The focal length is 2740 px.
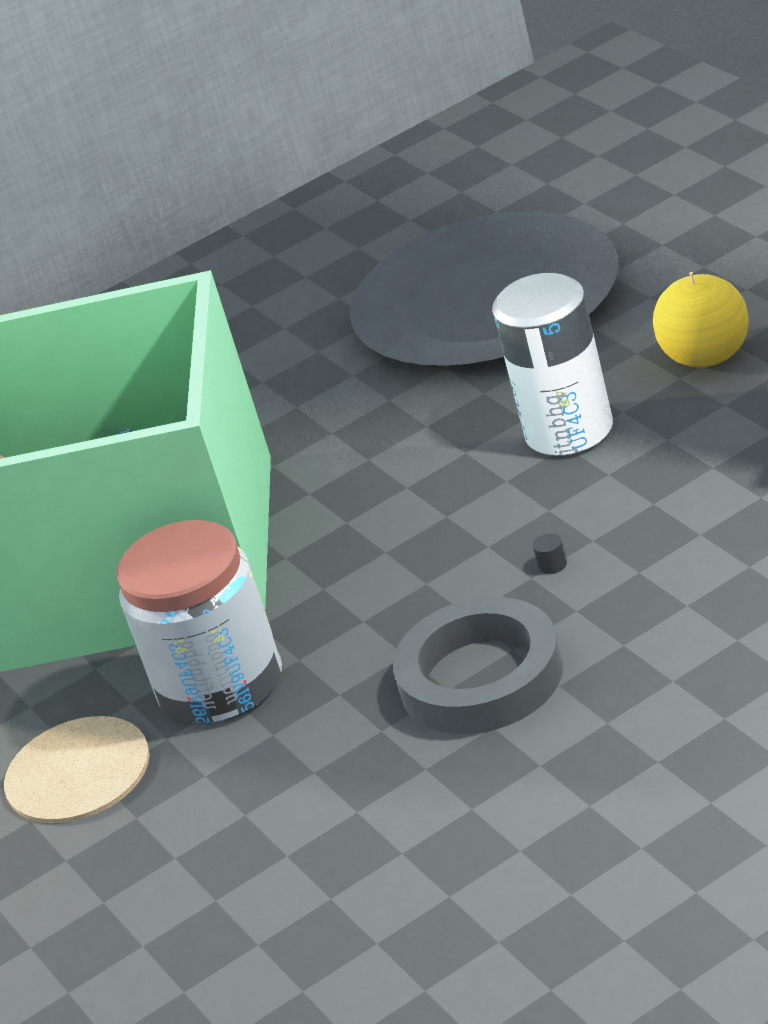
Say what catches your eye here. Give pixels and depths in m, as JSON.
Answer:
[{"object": "plate", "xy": [464, 279], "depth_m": 2.218}, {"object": "coaster", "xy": [76, 769], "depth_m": 1.835}]

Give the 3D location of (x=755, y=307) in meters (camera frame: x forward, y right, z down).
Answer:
(2.094, 0.284, -0.156)

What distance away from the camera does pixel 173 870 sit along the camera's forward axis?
5.703 feet

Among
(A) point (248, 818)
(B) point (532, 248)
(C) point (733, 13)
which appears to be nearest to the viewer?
(A) point (248, 818)

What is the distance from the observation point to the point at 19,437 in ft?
6.765

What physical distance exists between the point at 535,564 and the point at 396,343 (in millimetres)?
314

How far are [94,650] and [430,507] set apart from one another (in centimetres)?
26.3

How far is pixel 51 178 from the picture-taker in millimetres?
2485

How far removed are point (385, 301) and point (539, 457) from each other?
26.6 centimetres

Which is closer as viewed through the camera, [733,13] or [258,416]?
[258,416]

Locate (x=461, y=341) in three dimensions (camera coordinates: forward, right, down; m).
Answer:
(2.146, 0.061, -0.133)

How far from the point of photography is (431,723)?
5.856 feet

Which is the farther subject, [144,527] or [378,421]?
[378,421]

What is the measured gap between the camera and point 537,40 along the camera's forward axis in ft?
15.148

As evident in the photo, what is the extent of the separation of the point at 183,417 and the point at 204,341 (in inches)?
5.95

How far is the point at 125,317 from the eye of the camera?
78.77 inches

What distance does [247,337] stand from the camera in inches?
87.95

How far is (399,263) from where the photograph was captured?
2245mm
